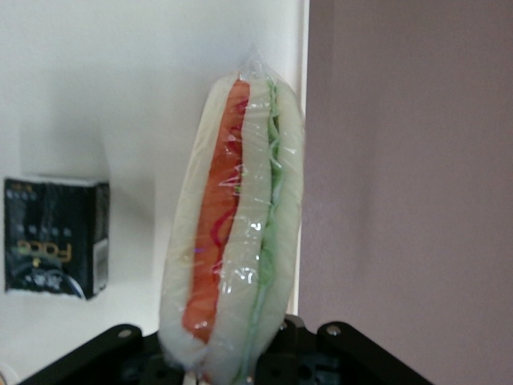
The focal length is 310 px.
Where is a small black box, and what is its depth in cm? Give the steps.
Position in the image: (52, 236)
Opposite edges: (54, 294), (57, 183)
Size in the image = √((57 - 54)² + (294 - 183)²) = 111 px
Real size ≈ 6.8 cm
Distance = focal length · real size / size in the image = 310 · 6.8 / 111 = 19.0 cm
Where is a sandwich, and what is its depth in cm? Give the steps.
Position in the image: (236, 217)
Opposite edges: (176, 209), (297, 234)
Size in the image = √((297 - 176)² + (234 - 209)²) = 124 px
Real size ≈ 4.4 cm
Distance = focal length · real size / size in the image = 310 · 4.4 / 124 = 11.0 cm
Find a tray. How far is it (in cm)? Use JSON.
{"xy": [121, 96], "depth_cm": 20.1}
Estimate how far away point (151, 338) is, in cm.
10.3
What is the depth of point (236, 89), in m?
0.13
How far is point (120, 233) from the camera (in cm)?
21.2
